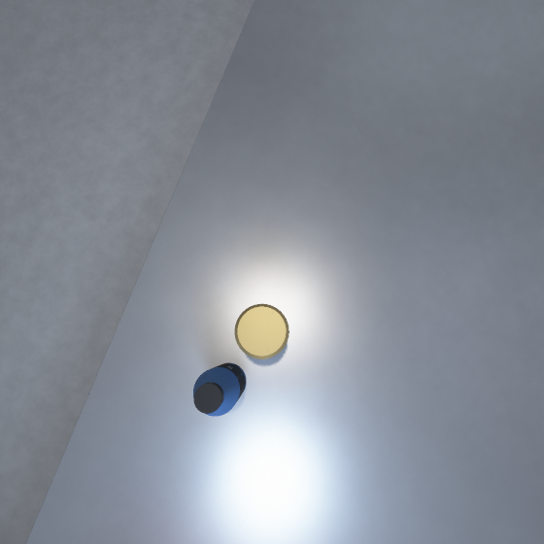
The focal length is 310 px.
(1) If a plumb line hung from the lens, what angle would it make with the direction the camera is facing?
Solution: 13 degrees.
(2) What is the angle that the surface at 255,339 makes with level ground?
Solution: 0 degrees.
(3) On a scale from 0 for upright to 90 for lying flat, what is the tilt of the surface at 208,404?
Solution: 90 degrees.
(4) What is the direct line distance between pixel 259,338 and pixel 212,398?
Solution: 3 in.
